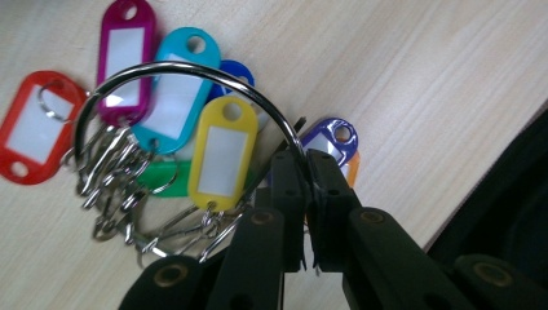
If I'm looking through this camera, how far away is pixel (477, 36)?
[A] 7.8 inches [B] 5.3 inches
[B] 5.3 inches
What depth would a depth sensor at the camera report for pixel (460, 31)?
[A] 5.2 inches [B] 7.5 inches [C] 3.6 inches [D] 2.5 inches
[A] 5.2 inches
Depth reading at pixel (40, 248)?
[A] 4.7 inches [B] 2.4 inches [C] 1.3 inches [D] 9.1 inches
[A] 4.7 inches
What's the depth to pixel (45, 26)?
[A] 2.0 inches [B] 4.0 inches [C] 16.1 inches [D] 8.0 inches
[B] 4.0 inches
is pixel (484, 146) closer than 2.8 inches to the camera
[A] Yes [B] No
[B] No
How far from the camera would you say pixel (198, 107) is?
[A] 15.0 inches [B] 7.8 inches [C] 4.1 inches [D] 2.1 inches
[C] 4.1 inches
Estimate how far from the lens pixel (330, 23) is.
[A] 6.7 inches [B] 3.3 inches [C] 4.7 inches [D] 9.6 inches
[C] 4.7 inches
